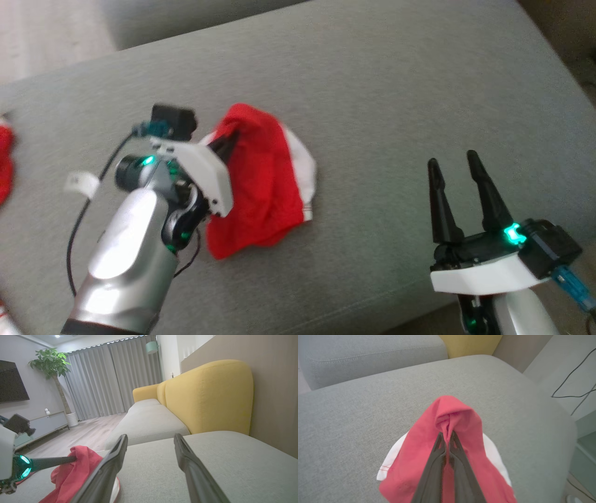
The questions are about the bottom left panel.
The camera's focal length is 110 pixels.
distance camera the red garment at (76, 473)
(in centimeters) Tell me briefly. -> The red garment at (76, 473) lies at roughly 25.7 cm from the camera.
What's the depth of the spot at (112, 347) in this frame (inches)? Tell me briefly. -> The spot at (112, 347) sits 132.2 in from the camera.
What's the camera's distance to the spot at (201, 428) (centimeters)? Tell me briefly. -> The spot at (201, 428) sits 65.2 cm from the camera.
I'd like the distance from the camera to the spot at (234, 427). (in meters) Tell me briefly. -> The spot at (234, 427) is at a depth of 0.627 m.
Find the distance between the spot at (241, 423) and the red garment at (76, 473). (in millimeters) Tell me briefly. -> The distance from the spot at (241, 423) to the red garment at (76, 473) is 782 mm.
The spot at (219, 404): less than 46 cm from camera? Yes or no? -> no
